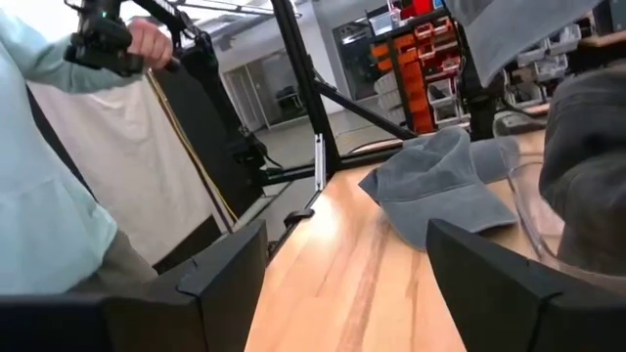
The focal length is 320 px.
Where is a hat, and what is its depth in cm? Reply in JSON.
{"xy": [424, 186], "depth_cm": 43.3}
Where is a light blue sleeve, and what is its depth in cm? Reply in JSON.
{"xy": [35, 54], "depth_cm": 64.5}
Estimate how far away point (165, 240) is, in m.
2.48
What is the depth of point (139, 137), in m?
2.35
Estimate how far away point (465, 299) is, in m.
0.08
